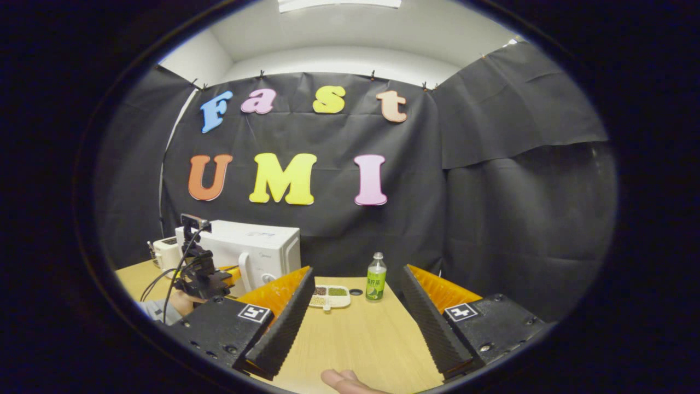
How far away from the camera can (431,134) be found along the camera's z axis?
945mm

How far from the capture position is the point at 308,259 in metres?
0.850

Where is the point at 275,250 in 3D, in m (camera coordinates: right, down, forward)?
(-0.196, 0.151, 0.414)

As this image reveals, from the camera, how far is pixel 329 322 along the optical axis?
1.268 ft

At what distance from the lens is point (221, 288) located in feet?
0.783

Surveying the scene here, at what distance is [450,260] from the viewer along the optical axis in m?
0.794

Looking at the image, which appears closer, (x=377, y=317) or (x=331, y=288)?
(x=377, y=317)

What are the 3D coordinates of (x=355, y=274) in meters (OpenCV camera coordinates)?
(0.028, 0.463, 0.880)

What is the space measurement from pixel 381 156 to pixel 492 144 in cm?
59.1

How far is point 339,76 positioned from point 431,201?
1093 millimetres

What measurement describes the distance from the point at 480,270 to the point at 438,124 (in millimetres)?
1004

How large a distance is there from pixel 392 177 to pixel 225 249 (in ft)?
2.738

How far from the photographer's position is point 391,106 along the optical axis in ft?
3.072

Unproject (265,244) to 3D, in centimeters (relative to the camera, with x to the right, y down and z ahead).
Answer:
(-23.5, 14.0, 43.2)

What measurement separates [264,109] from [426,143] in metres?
1.024

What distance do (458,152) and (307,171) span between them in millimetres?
832

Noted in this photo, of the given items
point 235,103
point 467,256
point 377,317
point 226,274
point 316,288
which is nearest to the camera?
point 226,274

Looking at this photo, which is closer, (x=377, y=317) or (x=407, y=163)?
(x=377, y=317)

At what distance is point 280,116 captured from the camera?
2.826 feet

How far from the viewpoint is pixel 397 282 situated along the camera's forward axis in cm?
89.9

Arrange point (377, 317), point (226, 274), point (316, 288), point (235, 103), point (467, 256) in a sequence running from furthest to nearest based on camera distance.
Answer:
point (235, 103) > point (467, 256) > point (316, 288) > point (377, 317) > point (226, 274)

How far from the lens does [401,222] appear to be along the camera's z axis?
92.0 cm
